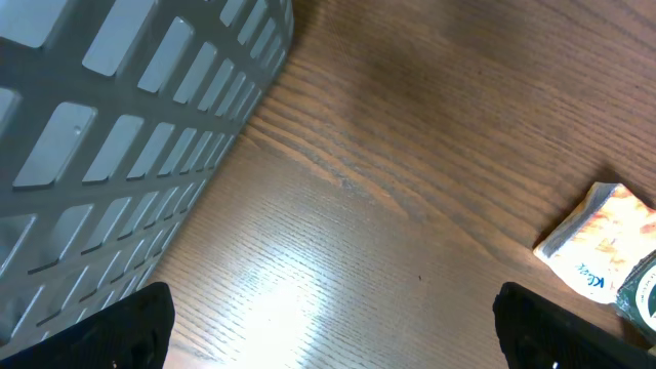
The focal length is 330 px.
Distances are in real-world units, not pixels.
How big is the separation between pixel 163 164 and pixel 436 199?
198 millimetres

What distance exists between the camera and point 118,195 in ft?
0.44

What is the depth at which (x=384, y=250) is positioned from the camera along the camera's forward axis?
0.27 m

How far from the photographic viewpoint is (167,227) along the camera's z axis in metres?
0.22

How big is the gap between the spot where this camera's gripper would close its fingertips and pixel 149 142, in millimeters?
94

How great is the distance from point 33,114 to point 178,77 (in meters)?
0.05

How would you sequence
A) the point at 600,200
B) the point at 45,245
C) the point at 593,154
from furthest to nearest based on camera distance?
1. the point at 593,154
2. the point at 600,200
3. the point at 45,245

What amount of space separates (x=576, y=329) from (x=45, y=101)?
129 mm

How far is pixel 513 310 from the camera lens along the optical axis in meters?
0.08

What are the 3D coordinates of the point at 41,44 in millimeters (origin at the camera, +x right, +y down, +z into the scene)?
(-62, -30, 71)

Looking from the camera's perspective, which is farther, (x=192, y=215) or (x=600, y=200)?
(x=192, y=215)

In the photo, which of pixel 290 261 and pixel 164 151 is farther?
pixel 290 261

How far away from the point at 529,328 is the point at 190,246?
0.880 ft

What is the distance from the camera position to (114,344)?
73 millimetres

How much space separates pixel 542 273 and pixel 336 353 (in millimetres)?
178

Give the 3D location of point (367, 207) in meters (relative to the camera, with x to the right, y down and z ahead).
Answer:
(0.030, 0.018, 0.271)

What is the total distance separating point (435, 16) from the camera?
262 millimetres

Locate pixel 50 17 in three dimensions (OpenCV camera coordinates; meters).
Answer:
(-0.059, -0.035, 0.070)

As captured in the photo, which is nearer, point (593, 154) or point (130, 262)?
point (130, 262)

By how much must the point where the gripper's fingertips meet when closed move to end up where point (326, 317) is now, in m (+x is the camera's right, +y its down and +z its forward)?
(-0.002, 0.076, 0.181)

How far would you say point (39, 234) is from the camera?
0.341 feet

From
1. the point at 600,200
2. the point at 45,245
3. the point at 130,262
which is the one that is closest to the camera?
the point at 45,245

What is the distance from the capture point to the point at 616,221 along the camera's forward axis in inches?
9.00

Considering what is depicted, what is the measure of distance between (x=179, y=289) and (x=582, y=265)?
315mm

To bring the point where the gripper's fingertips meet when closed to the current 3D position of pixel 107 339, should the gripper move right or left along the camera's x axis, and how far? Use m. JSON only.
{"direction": "left", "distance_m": 0.047}

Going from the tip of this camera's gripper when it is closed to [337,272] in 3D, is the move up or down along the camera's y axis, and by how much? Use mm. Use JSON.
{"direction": "down", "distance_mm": 38}

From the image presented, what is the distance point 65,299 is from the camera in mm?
145
